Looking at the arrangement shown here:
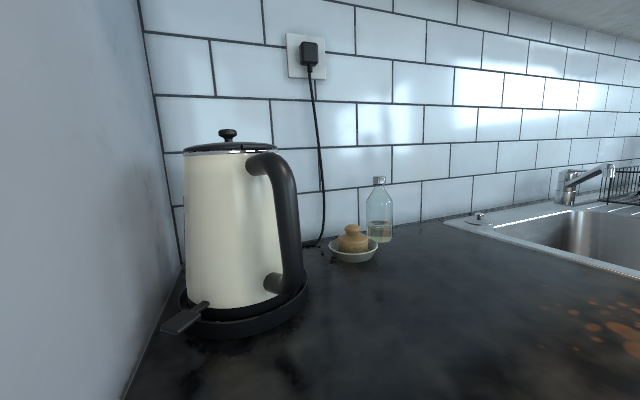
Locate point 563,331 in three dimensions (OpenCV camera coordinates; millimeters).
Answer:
(266, 144, 259)

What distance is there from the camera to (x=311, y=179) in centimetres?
55.0

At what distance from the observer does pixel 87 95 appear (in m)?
0.218

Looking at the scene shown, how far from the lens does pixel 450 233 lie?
0.580 metres

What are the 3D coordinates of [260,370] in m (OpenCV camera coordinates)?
(-0.058, 0.165, 0.229)

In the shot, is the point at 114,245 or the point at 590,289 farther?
the point at 590,289

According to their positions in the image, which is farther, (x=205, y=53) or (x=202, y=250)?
(x=205, y=53)

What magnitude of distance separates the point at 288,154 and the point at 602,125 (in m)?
1.298

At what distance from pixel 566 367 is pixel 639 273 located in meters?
0.300

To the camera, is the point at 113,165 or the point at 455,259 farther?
the point at 455,259

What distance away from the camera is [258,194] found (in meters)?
0.279

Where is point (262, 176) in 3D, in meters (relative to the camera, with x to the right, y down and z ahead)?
(-0.069, -0.028, 0.283)

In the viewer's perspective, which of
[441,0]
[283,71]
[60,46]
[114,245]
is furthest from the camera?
[441,0]

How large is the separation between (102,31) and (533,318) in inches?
23.28

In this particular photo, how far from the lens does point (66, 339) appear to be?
6.25 inches

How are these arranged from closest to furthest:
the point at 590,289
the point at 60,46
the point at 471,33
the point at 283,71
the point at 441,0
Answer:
the point at 60,46 → the point at 590,289 → the point at 283,71 → the point at 441,0 → the point at 471,33

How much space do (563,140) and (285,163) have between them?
3.771ft

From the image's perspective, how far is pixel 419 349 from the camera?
0.803ft

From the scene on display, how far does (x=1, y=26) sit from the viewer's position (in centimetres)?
13.7

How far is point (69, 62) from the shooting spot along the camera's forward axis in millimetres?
197

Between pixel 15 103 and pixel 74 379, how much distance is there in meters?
0.181

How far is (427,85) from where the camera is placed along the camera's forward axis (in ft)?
2.050

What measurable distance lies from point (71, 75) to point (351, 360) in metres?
0.357
